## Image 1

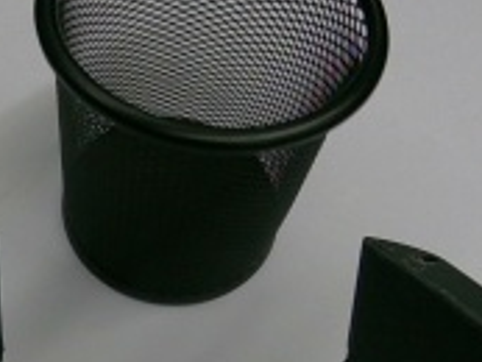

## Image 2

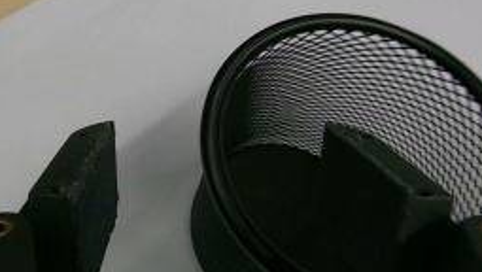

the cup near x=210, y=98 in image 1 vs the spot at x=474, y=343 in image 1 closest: the spot at x=474, y=343 in image 1
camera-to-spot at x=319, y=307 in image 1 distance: 229 mm
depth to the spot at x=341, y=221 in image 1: 253 mm
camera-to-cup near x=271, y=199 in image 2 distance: 194 mm
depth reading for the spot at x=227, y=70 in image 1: 218 mm
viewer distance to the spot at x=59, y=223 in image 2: 67 mm
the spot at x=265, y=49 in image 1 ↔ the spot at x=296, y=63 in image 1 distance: 13 mm
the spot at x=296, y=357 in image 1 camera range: 216 mm
